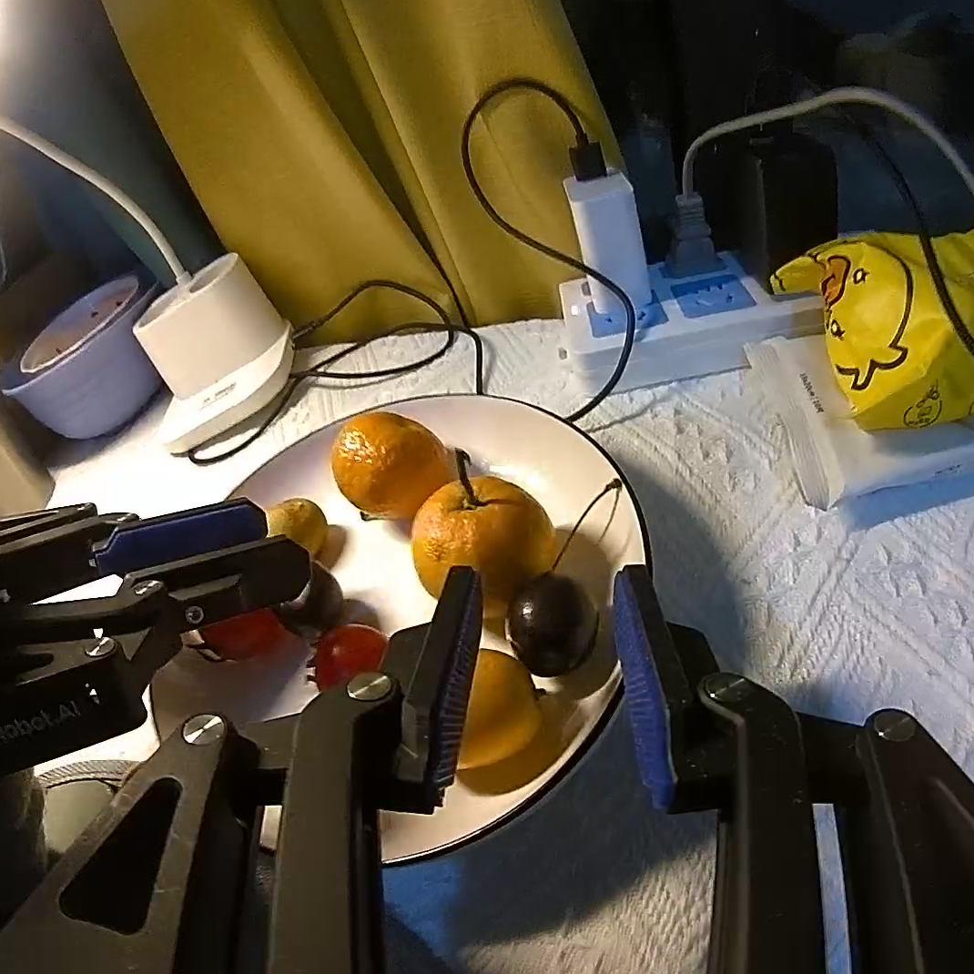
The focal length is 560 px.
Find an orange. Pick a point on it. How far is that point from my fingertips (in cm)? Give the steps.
Where the fingertips would meet: pixel (552, 590), depth ≈ 12.9 cm
Orange: pixel (390, 461), depth ≈ 18.8 cm
Ahead = object depth − fingertip depth = 18.8 − 12.9 = 5.9 cm
Right of the fingertips ≈ -5.5 cm
Down from the fingertips ≈ -2.8 cm
Distance = √(ahead² + right² + down²) = √(5.9² + (-5.5)² + (-2.8)²) = 8.5 cm
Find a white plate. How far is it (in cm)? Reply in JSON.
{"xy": [516, 441], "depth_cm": 20.6}
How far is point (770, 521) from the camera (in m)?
0.180
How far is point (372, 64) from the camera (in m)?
0.217
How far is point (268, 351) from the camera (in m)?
0.318
